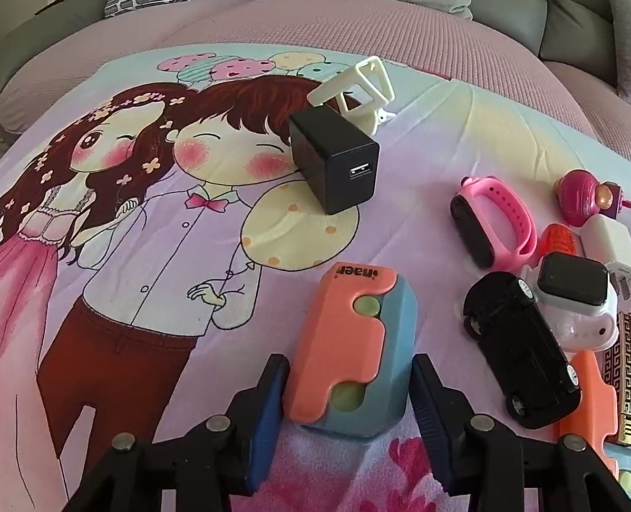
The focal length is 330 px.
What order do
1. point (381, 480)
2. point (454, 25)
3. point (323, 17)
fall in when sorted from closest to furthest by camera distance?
point (381, 480) < point (323, 17) < point (454, 25)

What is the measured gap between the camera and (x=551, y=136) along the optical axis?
24.6 cm

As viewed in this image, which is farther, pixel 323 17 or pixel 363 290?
pixel 323 17

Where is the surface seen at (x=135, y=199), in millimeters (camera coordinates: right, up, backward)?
(-115, 37, -181)

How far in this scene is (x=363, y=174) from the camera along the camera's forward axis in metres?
0.165

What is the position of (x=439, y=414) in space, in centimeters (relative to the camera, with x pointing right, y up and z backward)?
(3.4, -4.4, -7.7)

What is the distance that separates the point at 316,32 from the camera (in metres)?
0.386

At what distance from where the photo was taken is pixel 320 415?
0.097 meters

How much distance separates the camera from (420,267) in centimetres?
15.8

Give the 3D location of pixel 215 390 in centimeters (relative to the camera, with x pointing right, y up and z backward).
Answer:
(-4.2, -5.4, -12.0)

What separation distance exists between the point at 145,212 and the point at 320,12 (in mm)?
495

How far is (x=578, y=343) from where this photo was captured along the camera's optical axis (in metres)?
0.121

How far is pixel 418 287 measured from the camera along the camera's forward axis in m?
0.151

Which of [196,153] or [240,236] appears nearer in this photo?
[240,236]

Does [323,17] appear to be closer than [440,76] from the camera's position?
No

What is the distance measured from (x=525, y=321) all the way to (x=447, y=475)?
0.081 metres

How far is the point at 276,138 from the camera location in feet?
0.689

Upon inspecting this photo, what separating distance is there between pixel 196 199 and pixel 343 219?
0.087 meters

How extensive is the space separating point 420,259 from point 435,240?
0.053 ft

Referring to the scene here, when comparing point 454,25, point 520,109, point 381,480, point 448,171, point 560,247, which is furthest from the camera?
point 454,25

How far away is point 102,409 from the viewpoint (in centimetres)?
11.1

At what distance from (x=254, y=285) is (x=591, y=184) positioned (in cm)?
22.6

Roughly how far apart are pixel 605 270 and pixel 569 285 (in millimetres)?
26
